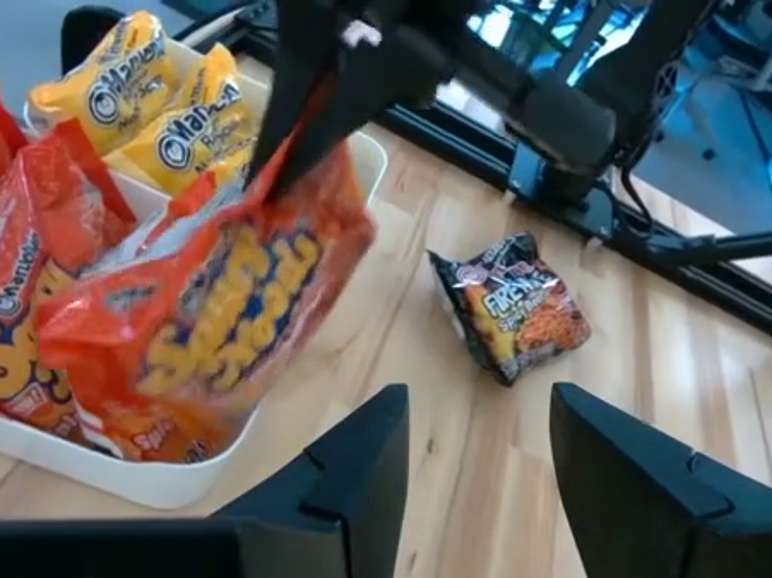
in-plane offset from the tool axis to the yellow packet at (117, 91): Left by 18.8 cm and up by 6.7 cm.
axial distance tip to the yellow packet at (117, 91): 24.0 cm.
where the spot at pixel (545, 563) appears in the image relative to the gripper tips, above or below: Below.
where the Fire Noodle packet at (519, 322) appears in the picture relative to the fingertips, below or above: Above.
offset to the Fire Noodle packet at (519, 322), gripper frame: Right by 5.9 cm, down by 9.9 cm and forward by 30.7 cm.
